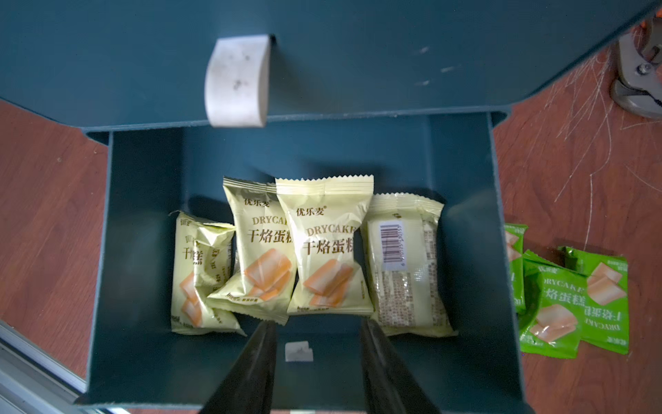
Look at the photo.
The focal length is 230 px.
**What is the full left/right, up/down, forward/back move of the jaws toward the pale cookie packet near 325,204?
A. right 1mm, down 28mm, forward 57mm
B. right 1mm, up 28mm, forward 57mm**
B

**From the tips of the fingers, how far forward along the approach axis is the bright green cookie packet near 555,288?
A. 45mm
B. 14mm
C. 25mm
D. 83mm**
D

**how far sideways is the bright green cookie packet near 555,288 from the tool tip
A. left 194mm
B. right 194mm**
B

